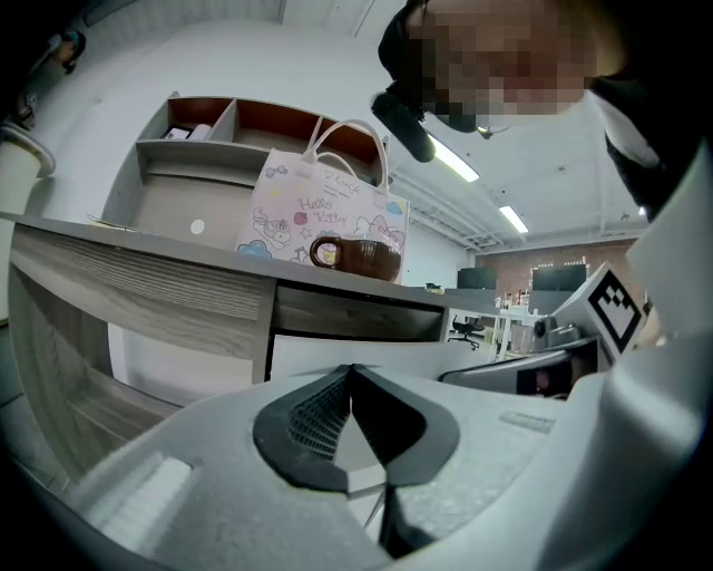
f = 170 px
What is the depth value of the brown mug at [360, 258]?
Looks like 21.3 centimeters.
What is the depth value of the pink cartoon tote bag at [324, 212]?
Looks like 31.8 centimeters.
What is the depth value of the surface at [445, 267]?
Looks like 487.5 centimeters.
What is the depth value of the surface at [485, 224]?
Looks like 387.1 centimeters.
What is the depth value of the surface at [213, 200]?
Looks like 41.7 centimeters.
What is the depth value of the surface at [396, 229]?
Looks like 39.3 centimeters.
